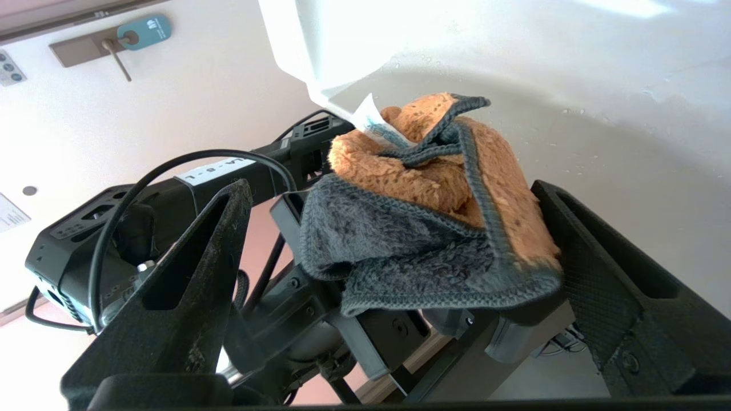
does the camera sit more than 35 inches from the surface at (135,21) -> yes
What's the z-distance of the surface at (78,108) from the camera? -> 47.6 inches
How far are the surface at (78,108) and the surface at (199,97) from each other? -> 14.7 inches
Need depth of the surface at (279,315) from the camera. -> 8.3 inches
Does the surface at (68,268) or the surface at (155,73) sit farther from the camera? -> the surface at (155,73)
